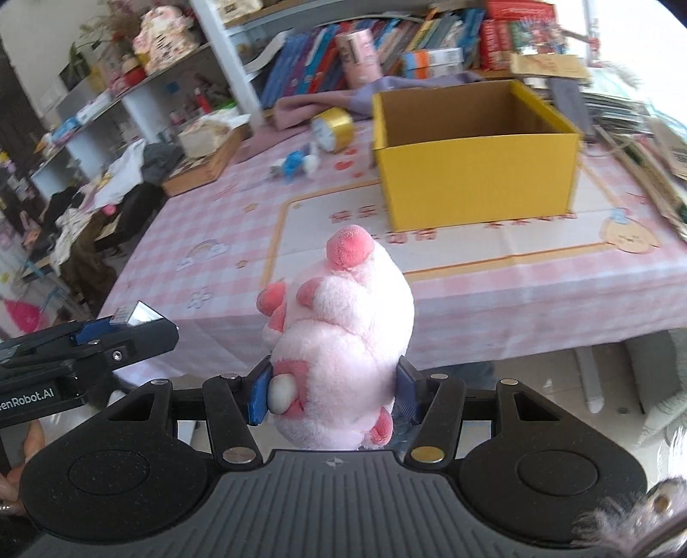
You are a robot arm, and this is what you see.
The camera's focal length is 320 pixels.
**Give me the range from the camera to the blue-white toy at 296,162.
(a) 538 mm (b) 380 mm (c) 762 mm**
a

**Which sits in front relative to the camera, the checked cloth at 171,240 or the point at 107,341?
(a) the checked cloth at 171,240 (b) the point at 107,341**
b

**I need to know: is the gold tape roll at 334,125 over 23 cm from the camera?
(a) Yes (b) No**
a

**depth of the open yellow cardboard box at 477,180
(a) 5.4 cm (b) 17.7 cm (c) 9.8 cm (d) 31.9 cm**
d

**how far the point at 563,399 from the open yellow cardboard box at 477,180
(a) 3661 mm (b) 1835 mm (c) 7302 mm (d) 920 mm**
d

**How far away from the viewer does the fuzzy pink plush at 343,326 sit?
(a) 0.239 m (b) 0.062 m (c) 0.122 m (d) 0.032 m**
c

